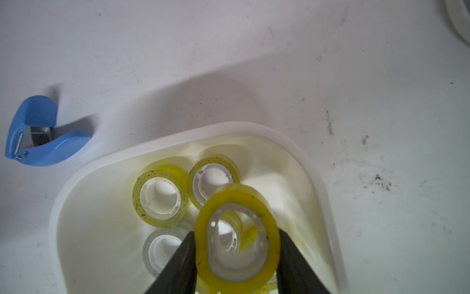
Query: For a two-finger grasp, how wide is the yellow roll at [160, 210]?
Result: Best guess: 47 mm.
